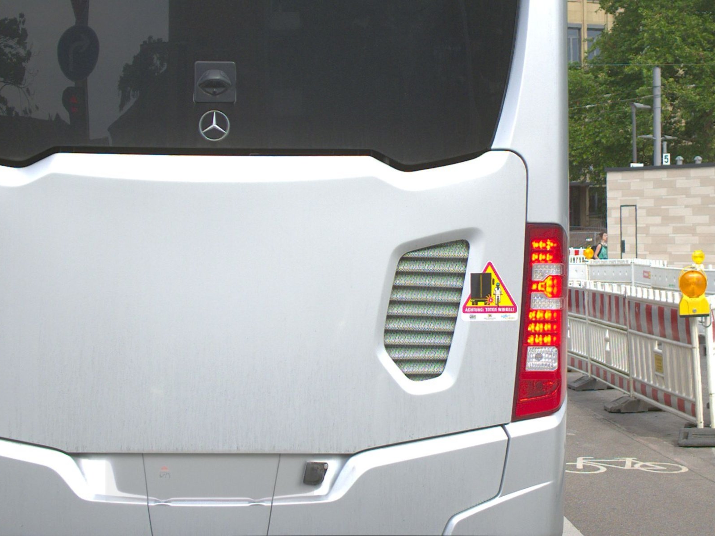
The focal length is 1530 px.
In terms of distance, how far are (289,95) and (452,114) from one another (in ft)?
1.85

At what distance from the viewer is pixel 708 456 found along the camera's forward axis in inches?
431

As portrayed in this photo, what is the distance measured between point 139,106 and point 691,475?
602cm

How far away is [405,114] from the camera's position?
5.20 meters

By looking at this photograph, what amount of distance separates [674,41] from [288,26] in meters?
71.8

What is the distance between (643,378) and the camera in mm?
13618

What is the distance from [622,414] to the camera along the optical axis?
13.6 meters

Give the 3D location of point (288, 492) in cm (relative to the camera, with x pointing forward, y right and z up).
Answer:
(518, -23, -75)

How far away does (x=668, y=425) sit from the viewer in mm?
12698

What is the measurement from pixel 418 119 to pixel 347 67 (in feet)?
0.97

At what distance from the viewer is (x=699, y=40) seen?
74.6m

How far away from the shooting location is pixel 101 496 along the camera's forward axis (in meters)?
5.18

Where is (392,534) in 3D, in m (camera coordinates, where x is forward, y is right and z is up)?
(5.21, 0.12, -0.90)

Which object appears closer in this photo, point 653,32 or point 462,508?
point 462,508

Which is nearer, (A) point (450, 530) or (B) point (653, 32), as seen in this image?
(A) point (450, 530)

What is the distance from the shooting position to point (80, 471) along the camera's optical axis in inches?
205

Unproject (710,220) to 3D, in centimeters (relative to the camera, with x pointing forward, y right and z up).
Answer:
(2962, 684, 91)

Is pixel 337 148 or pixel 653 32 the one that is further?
pixel 653 32

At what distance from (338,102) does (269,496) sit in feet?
4.42

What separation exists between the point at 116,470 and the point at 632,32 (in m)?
77.2

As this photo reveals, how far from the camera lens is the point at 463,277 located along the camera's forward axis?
209 inches
